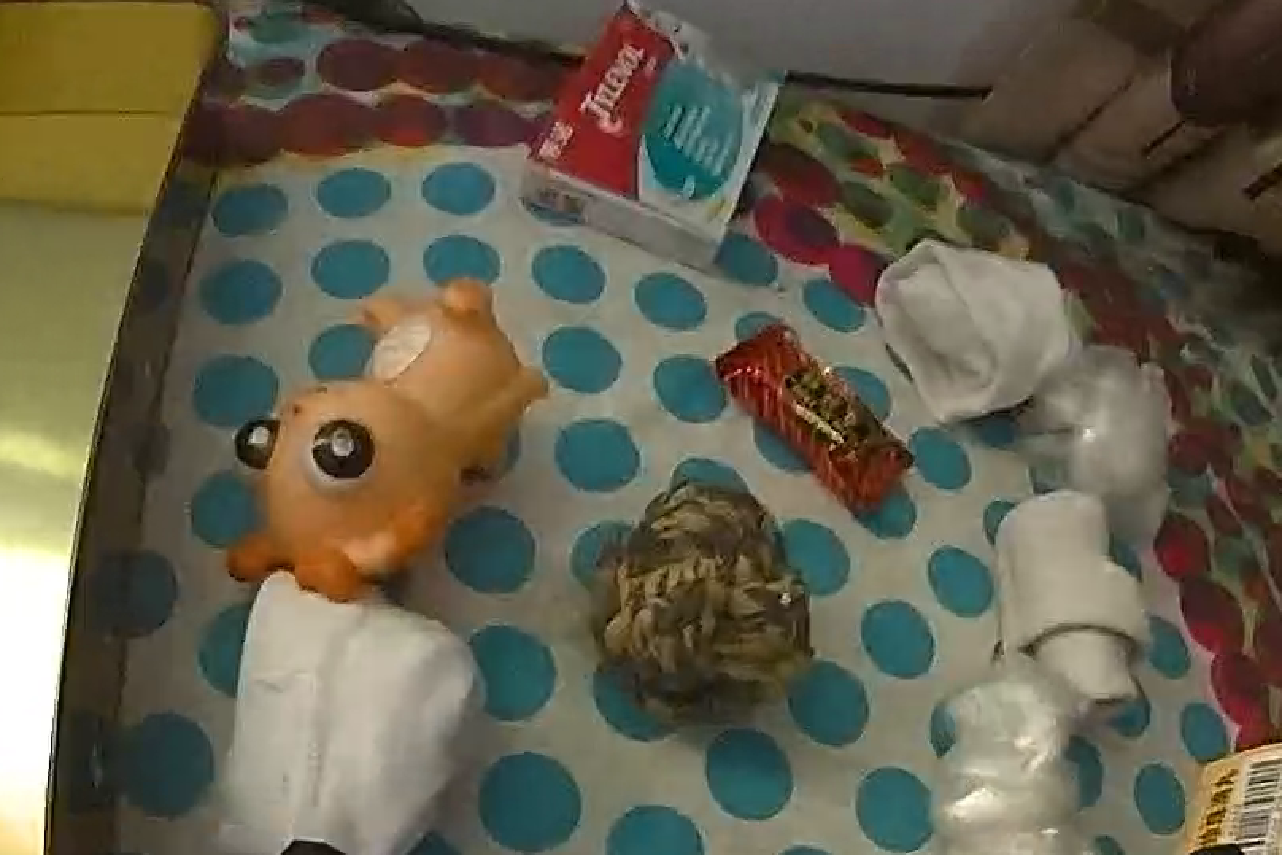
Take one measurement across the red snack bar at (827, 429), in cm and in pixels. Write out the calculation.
True size ≈ 6.6 cm
Edge pixels: (738, 340), (893, 495)
Size in the image = √((893 - 738)² + (495 - 340)²) = 219 px
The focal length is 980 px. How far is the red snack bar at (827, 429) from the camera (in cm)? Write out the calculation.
Depth = focal length · true size / size in the image = 980 · 6.6 / 219 = 29.5 cm
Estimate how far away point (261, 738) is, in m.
0.169
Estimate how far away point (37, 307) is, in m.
0.211
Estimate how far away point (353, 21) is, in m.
0.305
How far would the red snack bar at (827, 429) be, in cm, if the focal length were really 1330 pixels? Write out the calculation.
Depth = focal length · true size / size in the image = 1330 · 6.6 / 219 = 40.1 cm
